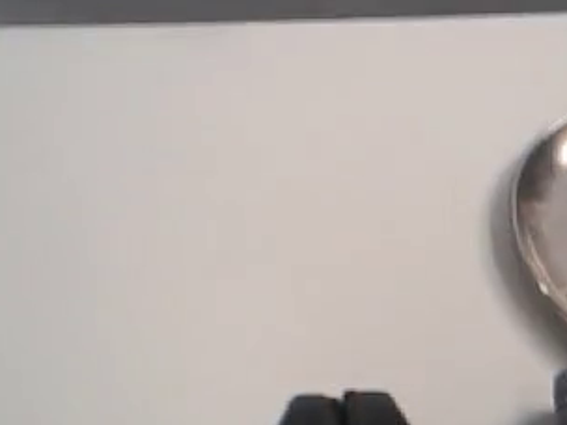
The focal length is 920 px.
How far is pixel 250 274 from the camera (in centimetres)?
50.7

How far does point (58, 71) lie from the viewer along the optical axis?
65.4cm

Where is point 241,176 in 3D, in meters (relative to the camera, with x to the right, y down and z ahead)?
(-0.026, -0.022, 0.568)

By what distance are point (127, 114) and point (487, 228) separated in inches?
9.83

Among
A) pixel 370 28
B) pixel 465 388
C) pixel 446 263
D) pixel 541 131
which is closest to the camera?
pixel 465 388

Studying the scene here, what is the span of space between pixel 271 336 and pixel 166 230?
101 mm

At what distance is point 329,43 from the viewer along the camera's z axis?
0.668 m

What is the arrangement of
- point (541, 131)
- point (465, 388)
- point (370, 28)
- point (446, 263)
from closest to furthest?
point (465, 388) < point (446, 263) < point (541, 131) < point (370, 28)

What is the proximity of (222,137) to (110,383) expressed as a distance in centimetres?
19.6

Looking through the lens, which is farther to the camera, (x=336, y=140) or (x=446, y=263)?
(x=336, y=140)

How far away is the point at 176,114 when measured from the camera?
2.017 ft

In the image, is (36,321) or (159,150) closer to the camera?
(36,321)

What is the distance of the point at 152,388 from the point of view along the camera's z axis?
1.492ft

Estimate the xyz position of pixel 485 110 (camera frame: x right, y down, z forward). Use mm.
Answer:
(134, -67, 606)

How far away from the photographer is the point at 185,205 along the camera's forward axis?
1.806 feet

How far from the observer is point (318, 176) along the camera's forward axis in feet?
1.853

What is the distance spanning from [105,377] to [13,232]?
0.407ft

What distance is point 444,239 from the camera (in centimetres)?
52.1

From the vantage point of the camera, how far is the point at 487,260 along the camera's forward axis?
19.98 inches

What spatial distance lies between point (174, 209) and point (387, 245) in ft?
0.421

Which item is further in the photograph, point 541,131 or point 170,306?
point 541,131

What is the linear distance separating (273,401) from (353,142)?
203 mm

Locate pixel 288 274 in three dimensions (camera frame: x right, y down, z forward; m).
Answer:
(0.003, 0.035, 0.506)
